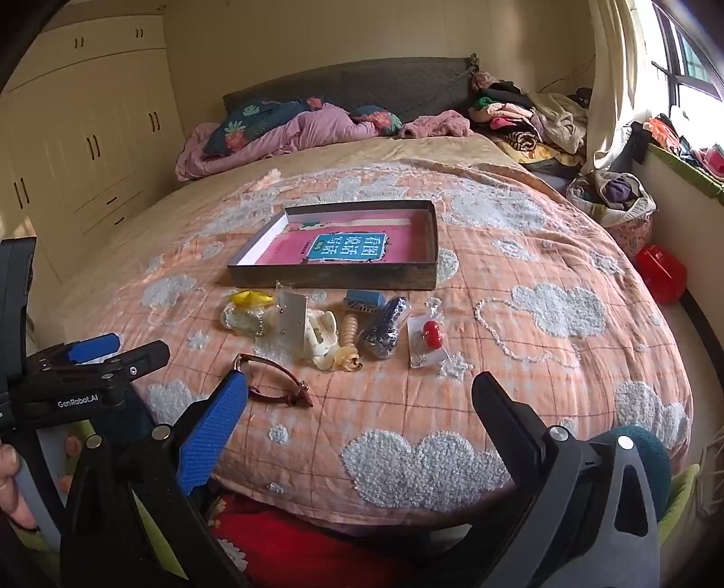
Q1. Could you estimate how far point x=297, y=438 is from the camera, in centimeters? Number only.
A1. 23.5

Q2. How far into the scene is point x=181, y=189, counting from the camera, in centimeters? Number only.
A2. 138.2

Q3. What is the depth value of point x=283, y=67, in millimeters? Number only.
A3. 1748

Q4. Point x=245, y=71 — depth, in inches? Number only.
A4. 69.7

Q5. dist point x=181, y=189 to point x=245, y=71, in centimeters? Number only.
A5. 147.0

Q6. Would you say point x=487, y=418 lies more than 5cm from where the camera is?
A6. yes

